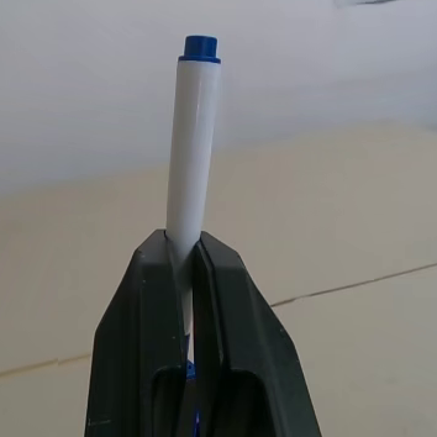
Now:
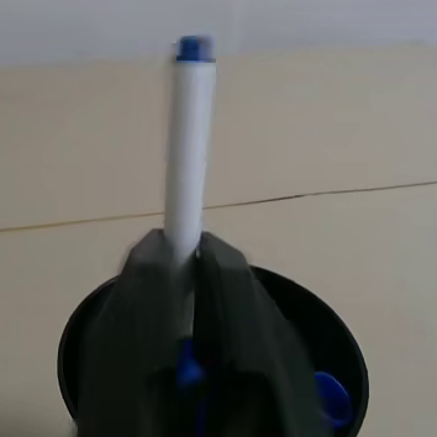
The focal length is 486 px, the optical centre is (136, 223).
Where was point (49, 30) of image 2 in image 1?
[51, 148]
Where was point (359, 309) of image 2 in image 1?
[359, 413]
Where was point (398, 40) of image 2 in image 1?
[374, 116]
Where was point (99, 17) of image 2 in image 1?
[95, 132]
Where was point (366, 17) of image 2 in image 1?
[340, 101]
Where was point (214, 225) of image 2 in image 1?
hidden
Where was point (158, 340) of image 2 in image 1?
on the gripper
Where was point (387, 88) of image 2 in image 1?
[366, 173]
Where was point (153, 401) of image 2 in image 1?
on the gripper
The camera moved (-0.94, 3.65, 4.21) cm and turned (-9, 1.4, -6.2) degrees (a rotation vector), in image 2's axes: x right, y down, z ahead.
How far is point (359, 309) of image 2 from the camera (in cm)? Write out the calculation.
Match in image 1: (359, 413)
Lens distortion: small
With the camera's turn undone = (359, 413) rotated by (9, -1.4, 6.2) degrees = (318, 349)
Disparity in x = 318 - 359 = -41 px
Pixels from centre = 318 - 136 = 182 px
Depth = (focal length · move right - pixels from centre · move ahead) / disparity = (486 · (-0.94) - 182 · 4.21) / (-41) = (-456.84 - 766.22) / (-41) = -1223.06 / (-41) = 29.8 cm
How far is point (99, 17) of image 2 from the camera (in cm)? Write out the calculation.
Match in image 1: (95, 132)
Lens distortion: small
With the camera's turn undone = (95, 132) rotated by (9, -1.4, 6.2) degrees = (96, 45)
Disparity in y = 45 - 17 = 28 px
Pixels from centre = 45 - 223 = -178 px
Depth = (focal length · move down - pixels from centre · move ahead) / disparity = (486 · 3.65 - (-178) · 4.21) / 28 = (1773.9 - (-749.38)) / 28 = 2523.28 / 28 = 90.1 cm
